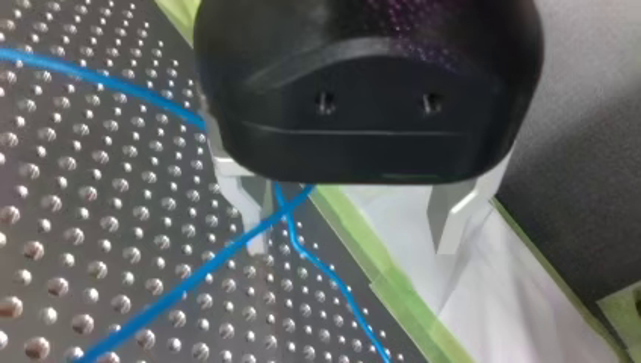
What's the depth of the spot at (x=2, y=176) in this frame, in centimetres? about 22.6 centimetres
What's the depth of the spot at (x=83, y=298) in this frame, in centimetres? about 22.0 centimetres
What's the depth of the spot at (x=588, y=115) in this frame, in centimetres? about 84.1 centimetres
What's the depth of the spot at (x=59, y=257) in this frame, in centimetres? about 22.3 centimetres
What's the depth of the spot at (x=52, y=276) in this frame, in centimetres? about 21.6 centimetres
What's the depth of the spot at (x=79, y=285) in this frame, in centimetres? about 22.2 centimetres
